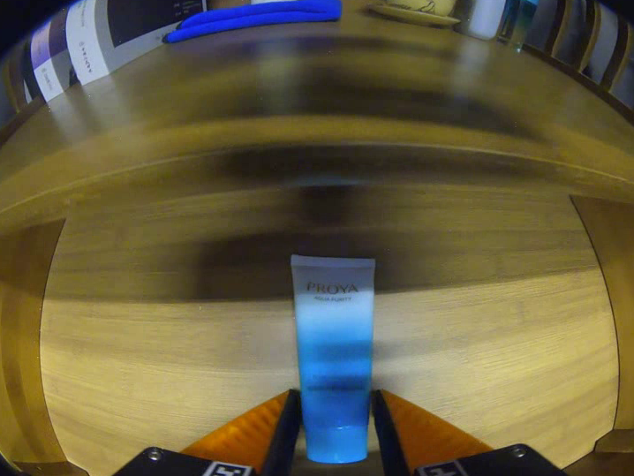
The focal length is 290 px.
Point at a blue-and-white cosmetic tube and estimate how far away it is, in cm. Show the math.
Location: (335, 324)
Edges: (297, 359), (372, 360)
Apparent span = √((372 − 297)² + (360 − 359)²) = 75 px
Actual span ≈ 3.7 cm
Depth = focal length × actual span ÷ apparent span = 290 × 3.7 ÷ 75 = 14.3 cm
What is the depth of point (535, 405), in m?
0.139
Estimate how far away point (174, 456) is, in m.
0.066
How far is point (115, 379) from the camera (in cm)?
13.2
